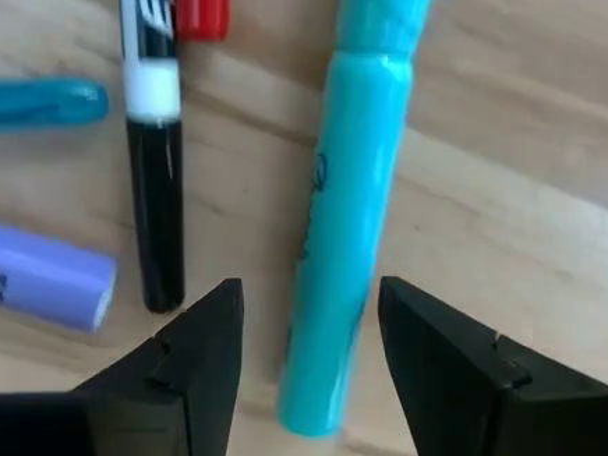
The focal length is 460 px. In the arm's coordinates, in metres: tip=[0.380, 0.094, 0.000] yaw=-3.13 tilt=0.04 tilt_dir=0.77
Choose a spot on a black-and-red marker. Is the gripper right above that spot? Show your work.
Black-and-red marker: pixel (158, 176)
Going straight down, the gripper lands at: (316, 296)
Gap right in the image ≈ -0.036 m
Gap up in the image ≈ 0.029 m
Image right, in the arm's axes = (cos(yaw), sin(yaw)) = (cos(-3.13), sin(-3.13)) = (-1.000, -0.012)
Image up, in the arm's axes = (-sin(yaw), cos(yaw)) = (0.012, -1.000)
Move = gap right × image right + gap up × image up = -0.036 × (-1.000, -0.012) + 0.029 × (0.012, -1.000) = (0.036, -0.029) m
Target = tip + move = (0.380, 0.094) + (0.036, -0.029) = (0.416, 0.065) m
Distance to move = √(0.036² + (-0.029)²) = 0.046 m
Lined up (within 0.02 m)? 0.046 ≥ 0.02, so no
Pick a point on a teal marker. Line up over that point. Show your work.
Teal marker: pixel (342, 204)
Going straight down, the gripper lands at: (316, 296)
Gap right in the image ≈ 0.004 m
Gap up in the image ≈ 0.025 m
Image right, in the arm's axes = (cos(yaw), sin(yaw)) = (cos(-3.13), sin(-3.13)) = (-1.000, -0.012)
Image up, in the arm's axes = (-sin(yaw), cos(yaw)) = (0.012, -1.000)
Move = gap right × image right + gap up × image up = 0.004 × (-1.000, -0.012) + 0.025 × (0.012, -1.000) = (-0.004, -0.025) m
Target = tip + move = (0.380, 0.094) + (-0.004, -0.025) = (0.376, 0.069) m
Distance to move = √((-0.004)² + (-0.025)²) = 0.025 m
Already lined up (within 0.02 m)? 0.025 ≥ 0.02, so no
